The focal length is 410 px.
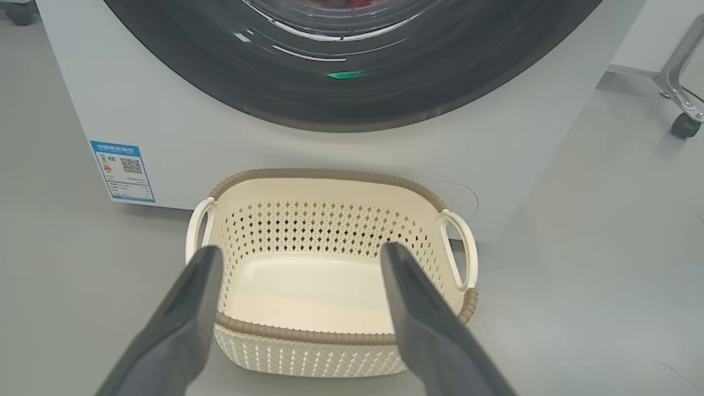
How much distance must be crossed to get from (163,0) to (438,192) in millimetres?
365

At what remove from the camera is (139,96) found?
0.410 meters

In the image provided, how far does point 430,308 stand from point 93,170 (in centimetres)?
67.4

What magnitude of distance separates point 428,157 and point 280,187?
0.566 feet

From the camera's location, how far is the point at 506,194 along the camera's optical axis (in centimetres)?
52.4

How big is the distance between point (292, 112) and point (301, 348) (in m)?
0.207

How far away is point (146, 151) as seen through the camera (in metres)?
0.466

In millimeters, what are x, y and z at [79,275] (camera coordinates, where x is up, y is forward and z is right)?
(-101, 473, -344)

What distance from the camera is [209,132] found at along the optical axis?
444 millimetres

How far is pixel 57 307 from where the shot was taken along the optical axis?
0.441 m

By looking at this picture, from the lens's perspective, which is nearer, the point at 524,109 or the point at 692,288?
the point at 524,109

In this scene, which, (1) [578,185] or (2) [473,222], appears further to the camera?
(1) [578,185]

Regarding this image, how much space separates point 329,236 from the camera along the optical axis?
53.1 centimetres

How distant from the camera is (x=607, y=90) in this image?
104.8 centimetres

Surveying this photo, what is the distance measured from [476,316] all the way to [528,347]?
0.066 meters

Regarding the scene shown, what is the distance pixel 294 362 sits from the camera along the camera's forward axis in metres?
0.346

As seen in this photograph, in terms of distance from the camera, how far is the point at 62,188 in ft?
1.858

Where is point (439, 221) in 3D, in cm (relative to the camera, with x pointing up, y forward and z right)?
(-2.7, 46.9, 9.5)

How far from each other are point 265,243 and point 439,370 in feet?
1.518

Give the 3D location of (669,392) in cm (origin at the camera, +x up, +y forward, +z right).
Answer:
(-22.6, 51.7, 36.8)

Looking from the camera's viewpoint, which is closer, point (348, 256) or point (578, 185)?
point (348, 256)

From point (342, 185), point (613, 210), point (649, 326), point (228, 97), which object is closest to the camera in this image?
point (228, 97)

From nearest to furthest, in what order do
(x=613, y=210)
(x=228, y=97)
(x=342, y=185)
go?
(x=228, y=97) → (x=342, y=185) → (x=613, y=210)
